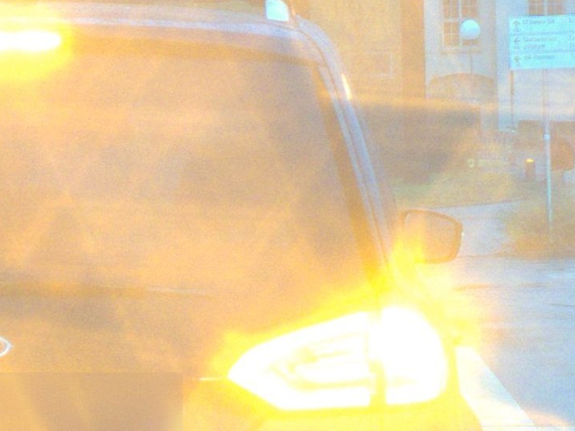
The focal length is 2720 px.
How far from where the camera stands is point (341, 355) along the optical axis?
4.86 m

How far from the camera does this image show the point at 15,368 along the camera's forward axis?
4741 millimetres

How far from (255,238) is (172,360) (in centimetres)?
26

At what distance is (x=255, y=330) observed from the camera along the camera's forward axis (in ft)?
15.6

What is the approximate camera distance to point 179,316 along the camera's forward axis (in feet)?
15.6

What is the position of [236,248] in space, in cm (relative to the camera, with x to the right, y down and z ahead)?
(-9, 6, 476)

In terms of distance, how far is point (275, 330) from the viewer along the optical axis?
4748mm

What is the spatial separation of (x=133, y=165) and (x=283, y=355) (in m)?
0.42

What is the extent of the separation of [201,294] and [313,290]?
0.20 meters

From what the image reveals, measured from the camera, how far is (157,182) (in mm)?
4755

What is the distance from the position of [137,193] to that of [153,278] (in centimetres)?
15

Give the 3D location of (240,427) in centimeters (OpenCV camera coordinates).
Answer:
(-8, 37, 475)

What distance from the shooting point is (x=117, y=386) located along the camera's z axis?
477cm

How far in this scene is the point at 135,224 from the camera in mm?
4790

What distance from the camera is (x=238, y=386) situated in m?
4.84

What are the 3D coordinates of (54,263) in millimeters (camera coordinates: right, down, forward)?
(-408, 83, 4766)

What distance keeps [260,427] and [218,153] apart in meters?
0.48

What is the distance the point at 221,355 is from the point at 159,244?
8.7 inches
